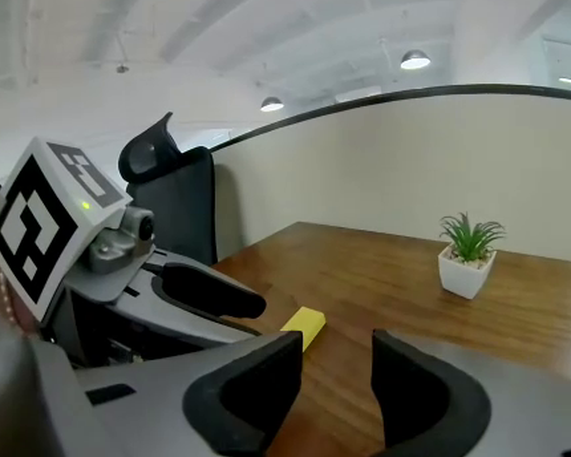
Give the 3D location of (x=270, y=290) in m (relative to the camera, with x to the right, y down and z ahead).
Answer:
(-0.024, 0.091, 0.294)

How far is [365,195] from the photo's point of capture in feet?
1.353

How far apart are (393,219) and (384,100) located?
10.17 inches

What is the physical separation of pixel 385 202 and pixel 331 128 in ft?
0.678

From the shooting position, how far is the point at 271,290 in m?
0.293

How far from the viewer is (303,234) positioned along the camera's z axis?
468 mm

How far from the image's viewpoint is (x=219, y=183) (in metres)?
0.693

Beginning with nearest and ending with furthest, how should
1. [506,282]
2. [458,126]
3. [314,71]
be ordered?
[506,282]
[458,126]
[314,71]

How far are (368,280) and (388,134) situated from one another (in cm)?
29.7

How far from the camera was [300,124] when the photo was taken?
45.3cm

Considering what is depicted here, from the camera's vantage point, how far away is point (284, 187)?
55.0 centimetres

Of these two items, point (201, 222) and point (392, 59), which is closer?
point (201, 222)

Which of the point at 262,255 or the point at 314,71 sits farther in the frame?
the point at 314,71

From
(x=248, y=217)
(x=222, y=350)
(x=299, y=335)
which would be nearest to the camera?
(x=222, y=350)

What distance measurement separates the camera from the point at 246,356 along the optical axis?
0.076 meters

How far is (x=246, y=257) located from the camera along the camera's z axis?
436 mm

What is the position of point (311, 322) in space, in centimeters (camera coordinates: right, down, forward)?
(2.3, 9.6, 19.2)

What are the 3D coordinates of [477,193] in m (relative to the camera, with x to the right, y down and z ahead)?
(0.372, -0.074, 0.277)

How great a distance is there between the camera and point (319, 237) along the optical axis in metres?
0.429

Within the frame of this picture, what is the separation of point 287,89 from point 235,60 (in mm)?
1670

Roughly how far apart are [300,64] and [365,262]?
530.7 centimetres

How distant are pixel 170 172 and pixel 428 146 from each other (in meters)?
0.748

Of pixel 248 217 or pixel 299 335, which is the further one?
pixel 248 217
